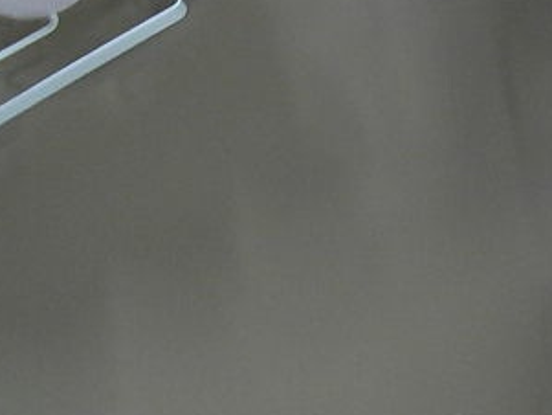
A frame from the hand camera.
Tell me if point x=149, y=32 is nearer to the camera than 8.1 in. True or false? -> False
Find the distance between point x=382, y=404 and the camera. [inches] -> Approximately 15.8 in
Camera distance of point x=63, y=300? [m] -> Approximately 0.423 m
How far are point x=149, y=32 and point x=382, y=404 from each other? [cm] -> Approximately 21.9 cm
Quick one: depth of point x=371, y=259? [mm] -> Approximately 414 mm
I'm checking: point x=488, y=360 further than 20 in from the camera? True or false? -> False
